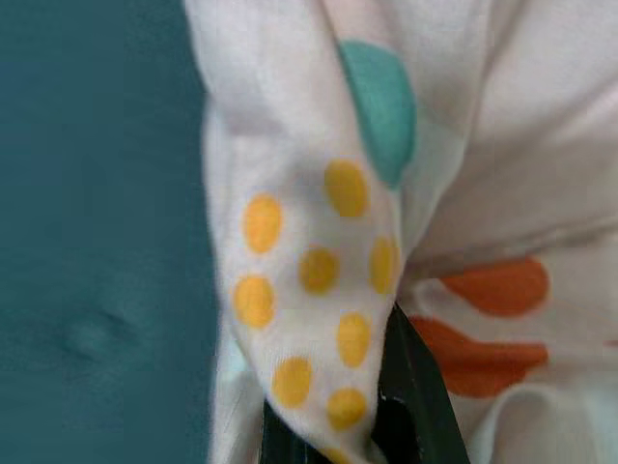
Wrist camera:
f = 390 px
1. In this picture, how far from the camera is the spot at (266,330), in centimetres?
6.2 centimetres.
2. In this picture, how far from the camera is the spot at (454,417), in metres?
0.064 metres.
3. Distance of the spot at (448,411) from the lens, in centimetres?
6.5 centimetres.
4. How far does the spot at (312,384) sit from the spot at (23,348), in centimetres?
14.3 centimetres.
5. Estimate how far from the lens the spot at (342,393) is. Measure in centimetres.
6.3 centimetres.
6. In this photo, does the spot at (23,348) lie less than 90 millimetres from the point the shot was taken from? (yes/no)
No.
